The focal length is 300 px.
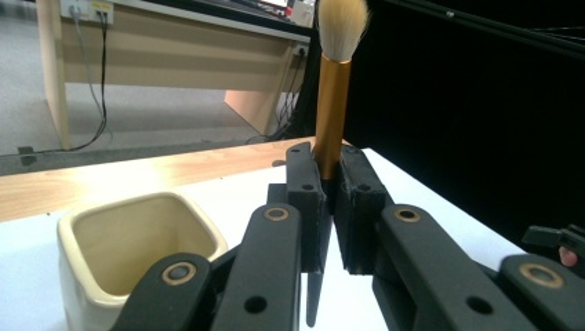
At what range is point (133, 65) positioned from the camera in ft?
4.532

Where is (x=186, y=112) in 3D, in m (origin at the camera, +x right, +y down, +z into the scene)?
(-0.734, -0.371, 2.080)

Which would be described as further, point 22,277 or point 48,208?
point 48,208

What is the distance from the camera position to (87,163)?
4.610 feet

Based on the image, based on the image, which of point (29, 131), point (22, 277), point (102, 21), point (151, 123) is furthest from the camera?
point (151, 123)

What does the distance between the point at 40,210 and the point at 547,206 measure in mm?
1293

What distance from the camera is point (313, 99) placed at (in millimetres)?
1578

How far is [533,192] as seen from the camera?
0.999m

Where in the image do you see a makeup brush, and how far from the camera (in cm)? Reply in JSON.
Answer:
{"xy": [331, 104], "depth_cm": 9.1}

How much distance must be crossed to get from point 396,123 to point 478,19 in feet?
1.559

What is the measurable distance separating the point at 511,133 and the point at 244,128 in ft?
5.101

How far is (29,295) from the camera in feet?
0.774

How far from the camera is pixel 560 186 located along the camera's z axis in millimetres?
950

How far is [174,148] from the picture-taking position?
66.82 inches

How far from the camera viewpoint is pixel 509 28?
3.300ft

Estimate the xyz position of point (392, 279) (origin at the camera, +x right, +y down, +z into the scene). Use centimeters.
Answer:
(2.5, 2.9, 7.5)

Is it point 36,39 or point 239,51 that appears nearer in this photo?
point 239,51

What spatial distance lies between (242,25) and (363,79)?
0.650 metres
